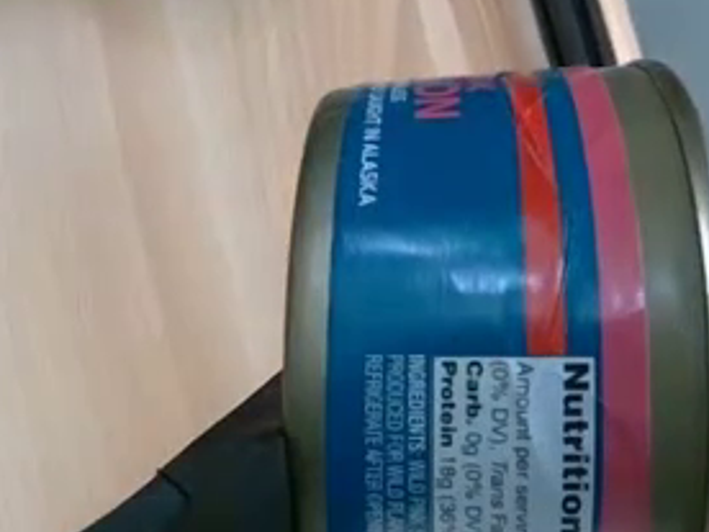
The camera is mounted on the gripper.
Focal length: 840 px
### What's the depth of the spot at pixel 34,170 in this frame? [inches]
10.3 in

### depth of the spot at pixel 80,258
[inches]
10.2 in

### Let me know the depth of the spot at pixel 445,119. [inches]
3.6 in

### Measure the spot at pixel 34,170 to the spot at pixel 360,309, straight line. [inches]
8.1 in

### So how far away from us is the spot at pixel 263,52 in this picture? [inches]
11.1 in

